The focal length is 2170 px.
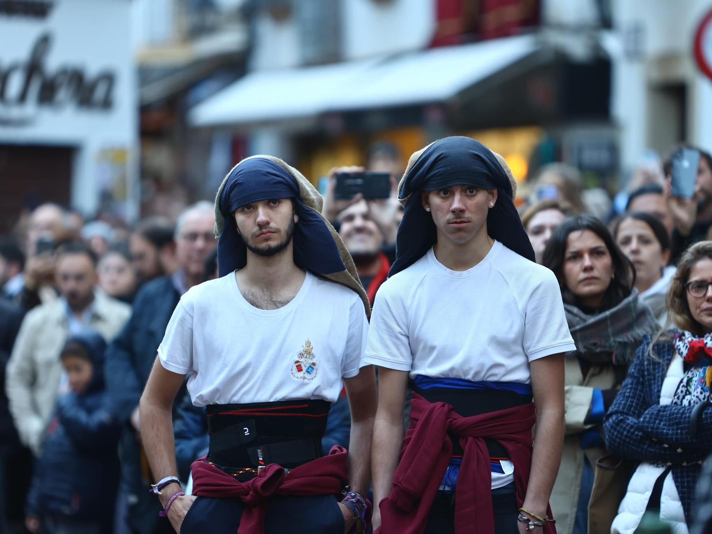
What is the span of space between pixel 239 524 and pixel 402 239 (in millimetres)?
1206

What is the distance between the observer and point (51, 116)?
1474 inches

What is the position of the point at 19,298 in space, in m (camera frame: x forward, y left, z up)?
(17.10, 2.65, -0.25)

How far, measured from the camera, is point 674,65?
30966 mm

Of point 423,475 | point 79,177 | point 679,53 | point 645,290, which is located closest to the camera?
point 423,475

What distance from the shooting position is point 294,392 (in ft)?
25.7

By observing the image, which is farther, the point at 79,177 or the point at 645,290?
the point at 79,177

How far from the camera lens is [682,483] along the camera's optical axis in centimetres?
841

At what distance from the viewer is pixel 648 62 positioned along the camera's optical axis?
32045 millimetres

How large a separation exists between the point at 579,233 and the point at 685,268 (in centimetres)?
112

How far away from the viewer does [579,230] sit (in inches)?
400

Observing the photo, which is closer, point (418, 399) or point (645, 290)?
point (418, 399)

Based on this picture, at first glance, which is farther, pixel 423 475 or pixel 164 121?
pixel 164 121

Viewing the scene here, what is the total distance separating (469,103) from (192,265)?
72.0 ft

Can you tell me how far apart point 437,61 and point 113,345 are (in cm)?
2603

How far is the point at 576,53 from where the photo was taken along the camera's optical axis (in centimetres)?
3455

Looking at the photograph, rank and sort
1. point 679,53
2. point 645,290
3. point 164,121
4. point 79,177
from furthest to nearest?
point 164,121 → point 79,177 → point 679,53 → point 645,290

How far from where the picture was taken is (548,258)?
10.2 metres

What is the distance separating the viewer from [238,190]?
7.98 m

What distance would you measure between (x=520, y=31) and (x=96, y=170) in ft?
26.8

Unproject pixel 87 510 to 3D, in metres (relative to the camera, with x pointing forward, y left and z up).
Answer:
(13.05, 1.62, -1.47)

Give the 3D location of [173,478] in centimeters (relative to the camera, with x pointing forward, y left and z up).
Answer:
(817, 69, -80)

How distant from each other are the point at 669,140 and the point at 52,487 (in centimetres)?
2103
